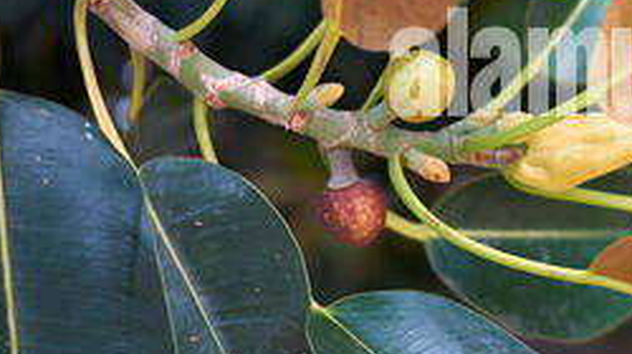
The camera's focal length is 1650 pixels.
How broad is the reddish fig @ (350, 203)? Round it.
Approx. 2 cm.
Determine whether the unripe fig @ (418, 87) is wider than 3.9 cm.
No.
what length is the reddish fig @ (350, 203)
Round it.
Approx. 3 cm.
What depth does the camera see the reddish fig @ (350, 203) at? Round it.
Approx. 45 cm.
In three-dimensional space, how far apart are the reddish fig @ (350, 203) and the unripe fig @ (418, 87)? Round it.
Approx. 5 cm.
Camera distance of the unripe fig @ (418, 87)? Round it.
Approx. 42 cm.
